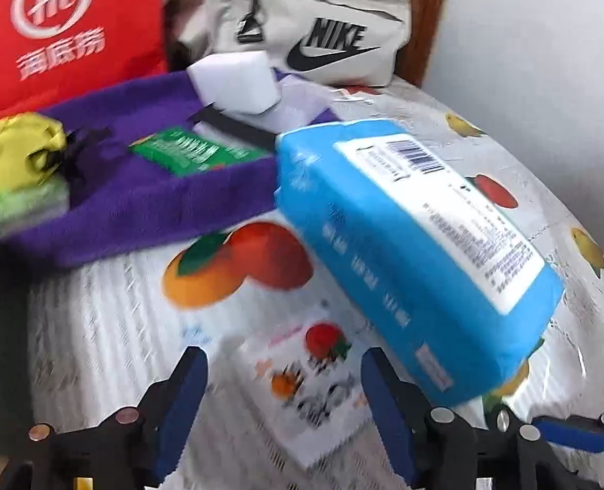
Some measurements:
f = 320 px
Question: Give me the depth of pixel (140, 217). I need it in m. Digits only.
Answer: 0.155

Question: Roughly how far is pixel (430, 415) from pixel (160, 156) in the actual scene, in m? Digits only.
Answer: 0.224

Question: What's farther from the viewpoint: pixel (328, 270) or pixel (430, 415)?
Answer: pixel (328, 270)

Question: What's the z-distance of pixel (166, 462) from the camera, in m? Digits only.
Answer: 0.060

Question: Where along the depth axis is pixel (267, 60), counting from the camera, in m? Digits only.
Answer: 0.226

